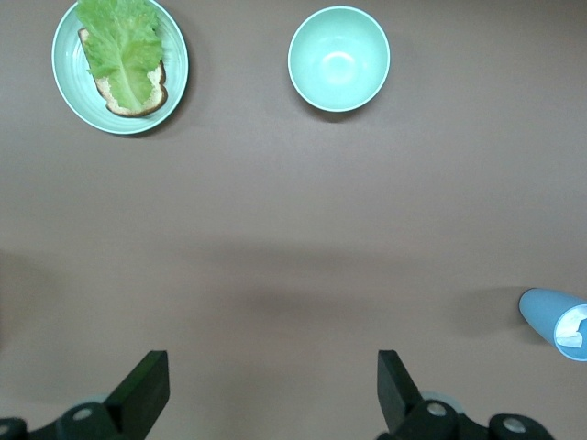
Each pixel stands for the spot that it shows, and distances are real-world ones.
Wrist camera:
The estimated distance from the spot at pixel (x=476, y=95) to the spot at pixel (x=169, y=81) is 17.9 inches.
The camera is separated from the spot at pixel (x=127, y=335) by 23.3 inches.
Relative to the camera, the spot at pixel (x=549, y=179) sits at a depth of 20.9 inches.
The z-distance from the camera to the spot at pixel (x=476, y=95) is 20.4 inches.
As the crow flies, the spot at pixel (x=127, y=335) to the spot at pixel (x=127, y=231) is 7.0 inches.
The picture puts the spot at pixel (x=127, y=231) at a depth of 22.3 inches.
